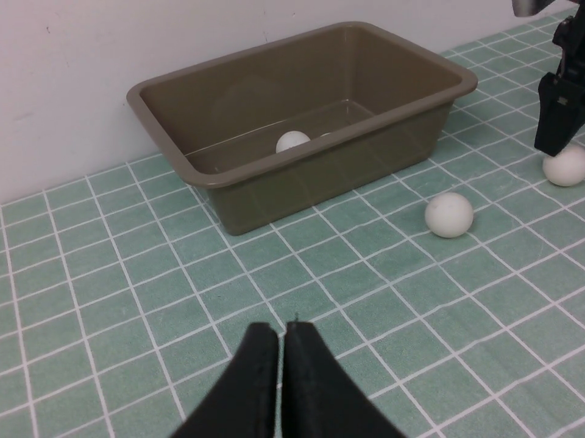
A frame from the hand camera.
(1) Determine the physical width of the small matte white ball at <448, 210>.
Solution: Around 1.6 inches.
